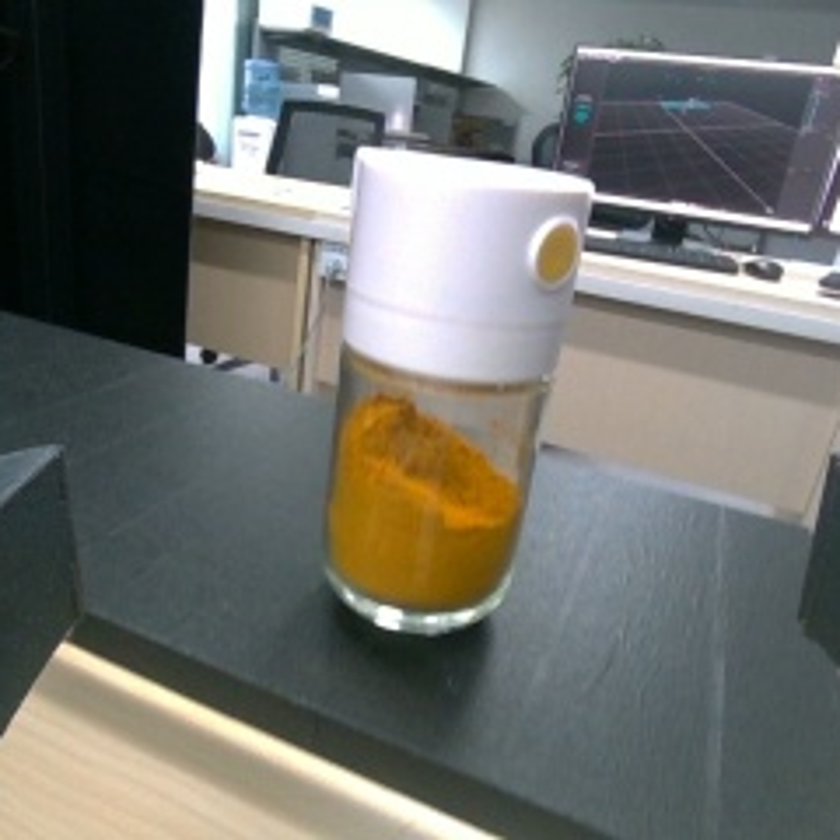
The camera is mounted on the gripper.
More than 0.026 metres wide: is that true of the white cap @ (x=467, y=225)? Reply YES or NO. YES.
